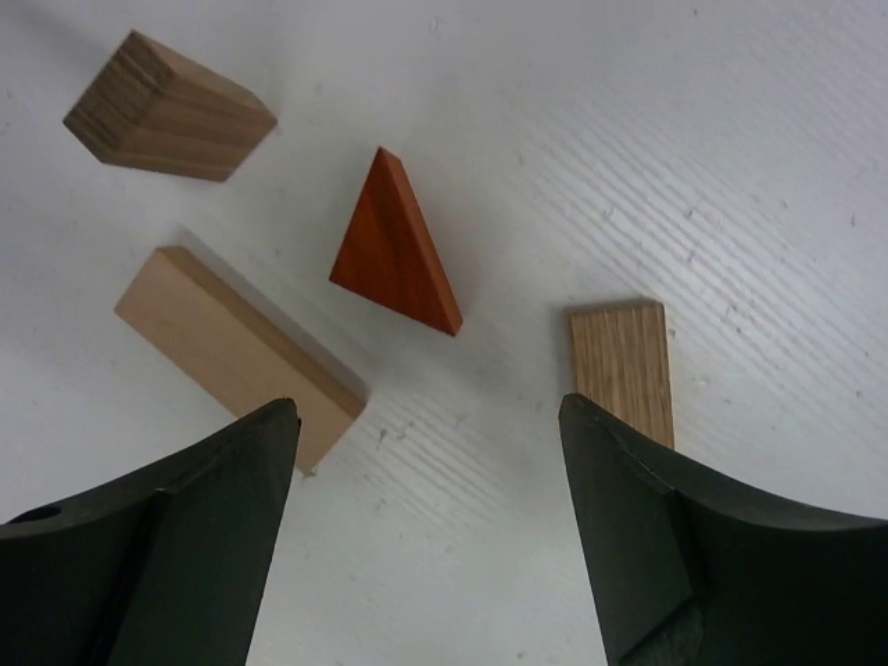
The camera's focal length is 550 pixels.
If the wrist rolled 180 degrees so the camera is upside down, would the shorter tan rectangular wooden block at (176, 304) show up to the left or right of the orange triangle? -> right
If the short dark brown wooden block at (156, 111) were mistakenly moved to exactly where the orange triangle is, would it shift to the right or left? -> right
